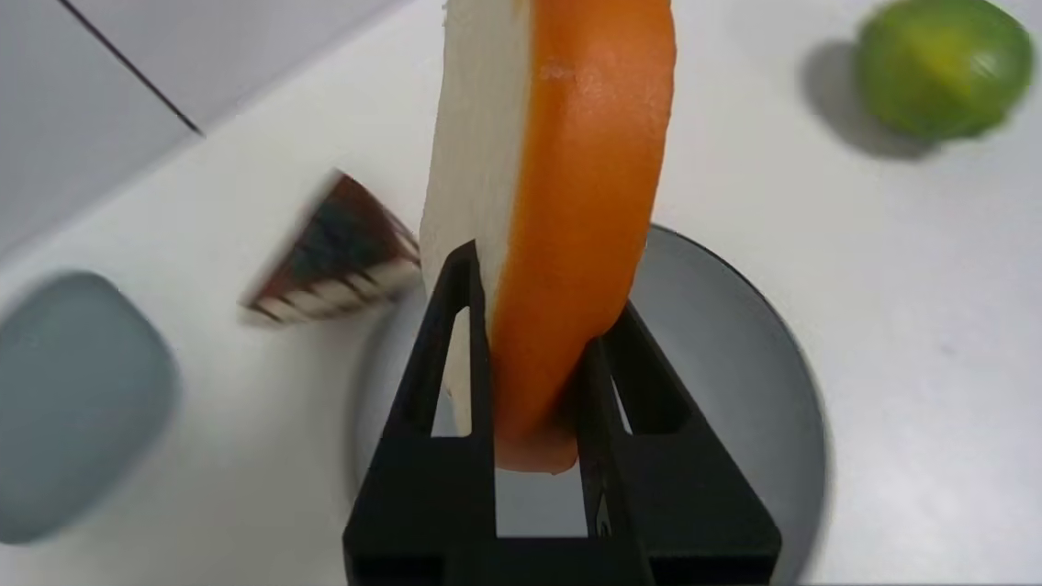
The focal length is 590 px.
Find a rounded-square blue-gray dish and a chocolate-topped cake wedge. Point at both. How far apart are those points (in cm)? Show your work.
Rounded-square blue-gray dish: pixel (52, 403), depth ≈ 35.6 cm
Chocolate-topped cake wedge: pixel (333, 254), depth ≈ 31.7 cm
Difference across the image ≈ 20.1 cm
Depth difference = 35.6 − 31.7 = 3.9 cm
Straight-line distance = √(difference across the image² + depth difference²) = √(20.1² + 3.9²) = 20.5 cm
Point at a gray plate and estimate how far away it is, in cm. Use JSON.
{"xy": [736, 379], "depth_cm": 28.6}
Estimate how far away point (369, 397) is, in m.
0.313
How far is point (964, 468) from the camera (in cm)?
26.7
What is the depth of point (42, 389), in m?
0.360
